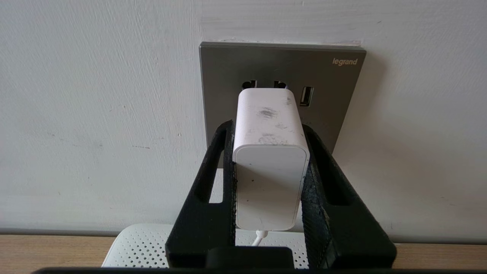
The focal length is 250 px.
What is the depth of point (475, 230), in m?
0.241
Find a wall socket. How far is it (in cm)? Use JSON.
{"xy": [228, 75], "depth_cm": 13.3}
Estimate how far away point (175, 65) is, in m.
0.139
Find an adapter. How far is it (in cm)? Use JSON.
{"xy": [270, 159], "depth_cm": 10.0}
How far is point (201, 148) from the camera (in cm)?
17.8
